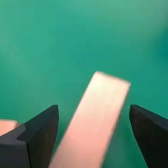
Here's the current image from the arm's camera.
the tan bar block seen at (92, 117) distance from lens - 11.0 cm
